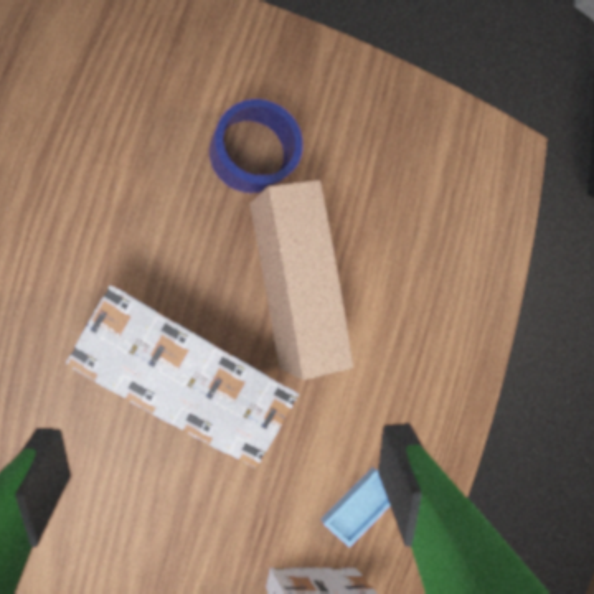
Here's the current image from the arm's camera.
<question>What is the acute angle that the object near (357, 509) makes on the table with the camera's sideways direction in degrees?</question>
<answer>43</answer>
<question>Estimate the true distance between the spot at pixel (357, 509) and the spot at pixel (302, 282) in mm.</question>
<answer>295</answer>
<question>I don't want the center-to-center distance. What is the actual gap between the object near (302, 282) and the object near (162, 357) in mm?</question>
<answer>14</answer>
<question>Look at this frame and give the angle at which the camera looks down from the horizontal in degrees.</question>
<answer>73</answer>
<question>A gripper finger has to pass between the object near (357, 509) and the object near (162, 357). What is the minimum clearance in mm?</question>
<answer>136</answer>
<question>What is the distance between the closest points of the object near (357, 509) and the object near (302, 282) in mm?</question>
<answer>149</answer>
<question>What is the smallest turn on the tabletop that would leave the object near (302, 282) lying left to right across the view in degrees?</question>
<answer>79</answer>
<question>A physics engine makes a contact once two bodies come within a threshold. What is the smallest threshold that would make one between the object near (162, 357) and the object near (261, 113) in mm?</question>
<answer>155</answer>
